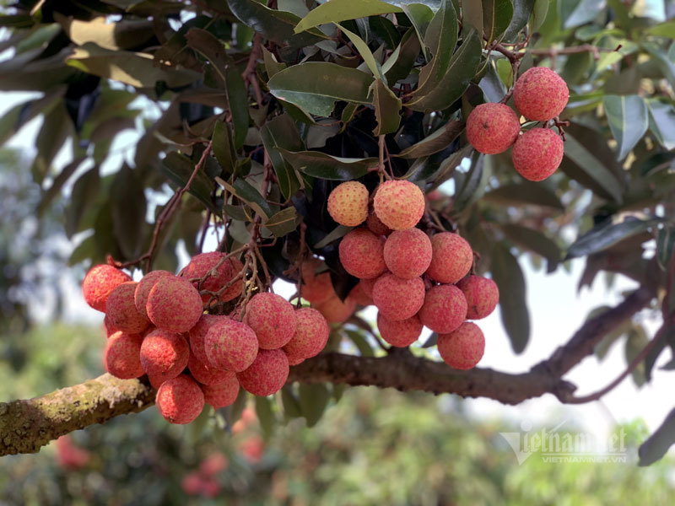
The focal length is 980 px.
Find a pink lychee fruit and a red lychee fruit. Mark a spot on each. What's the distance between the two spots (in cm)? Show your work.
Pink lychee fruit: pixel (492, 128), depth ≈ 54.1 cm
Red lychee fruit: pixel (219, 276), depth ≈ 58.4 cm
Gap in the image plane ≈ 17.6 cm
Depth gap = 58.4 − 54.1 = 4.3 cm
Straight-line distance = √(gap in the image plane² + depth gap²) = √(17.6² + 4.3²) = 18.1 cm
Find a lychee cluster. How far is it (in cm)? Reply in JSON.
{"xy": [200, 337], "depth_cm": 55.6}
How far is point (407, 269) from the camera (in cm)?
55.4
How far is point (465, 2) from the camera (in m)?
0.546
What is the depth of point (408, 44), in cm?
56.1
